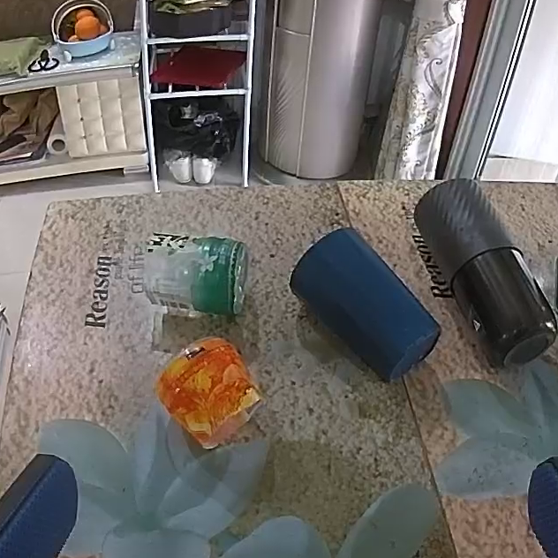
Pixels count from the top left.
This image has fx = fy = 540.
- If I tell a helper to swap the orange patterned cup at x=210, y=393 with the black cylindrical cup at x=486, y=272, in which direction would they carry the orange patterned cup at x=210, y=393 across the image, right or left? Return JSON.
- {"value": "right"}
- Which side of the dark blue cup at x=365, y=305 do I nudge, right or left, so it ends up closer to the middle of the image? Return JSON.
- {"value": "right"}
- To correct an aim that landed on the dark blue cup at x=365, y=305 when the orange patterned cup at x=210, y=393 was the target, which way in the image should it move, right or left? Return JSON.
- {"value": "left"}
